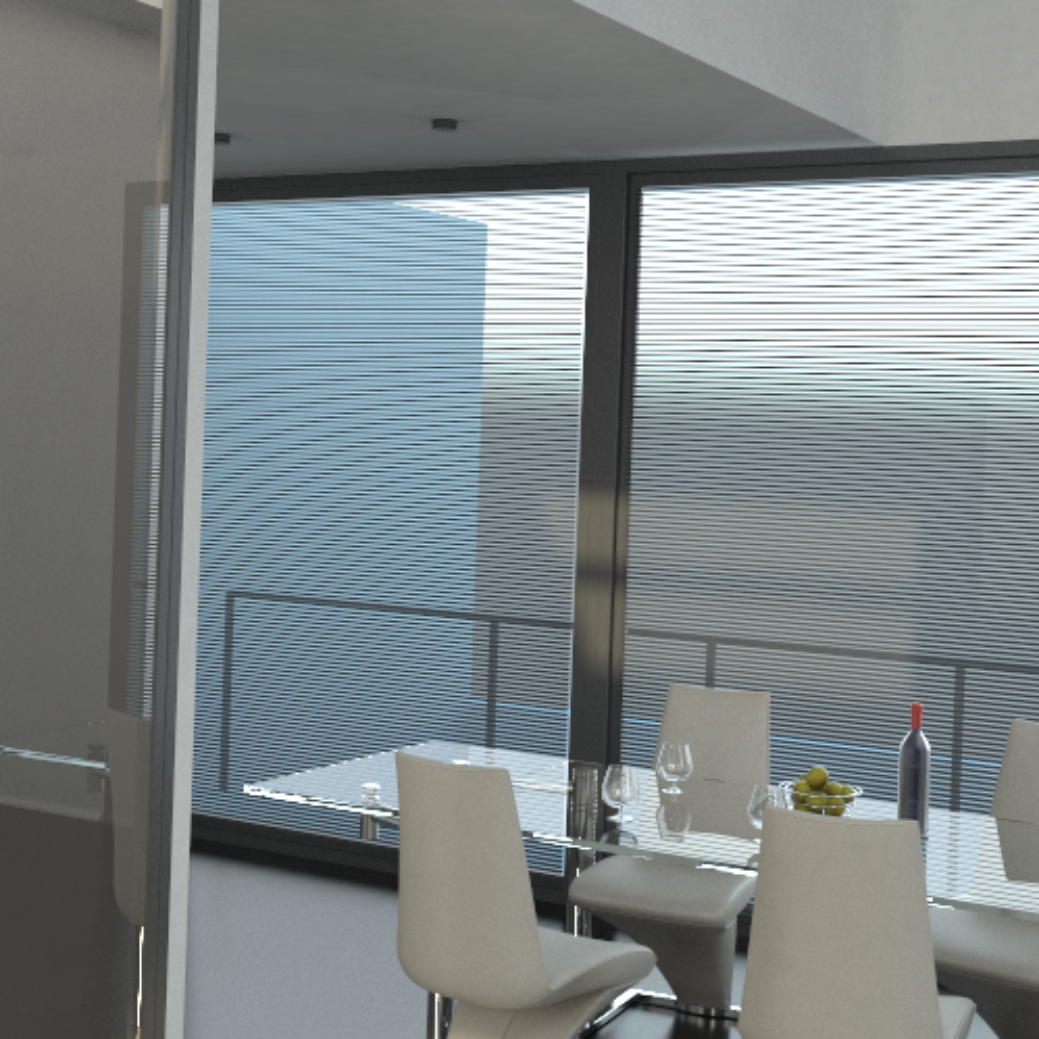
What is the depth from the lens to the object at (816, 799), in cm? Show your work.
Edge pixels: (774, 795), (858, 795)
Physical size parallel to the image plane ≈ 20.9 cm
Size in the image = 858 − 774 = 84 px
Focal length ≈ 1850 px
Distance from the camera = focal length × physical size / size in the image = 1850 × 20.9 / 84 = 460.3 cm
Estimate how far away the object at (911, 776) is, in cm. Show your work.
Edge pixels: (920, 702), (919, 829)
Physical size parallel to the image plane ≈ 32.0 cm
Size in the image = √((920 − 919)² + (829 − 702)²) = 127 px
Distance from the camera = focal length × physical size / size in the image = 1850 × 32.0 / 127 = 466.1 cm
